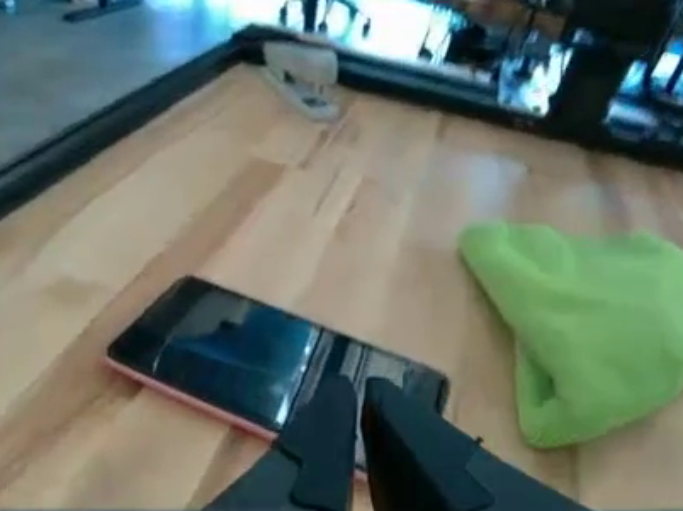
Seen from the wrist camera, if the arm fetches the pink-backed phone and brings it back to the gripper's starting point, is the trip out a move to the left?
=> yes
In the camera's view, which direction should the gripper travel to reach the pink-backed phone, right or left?
=> left
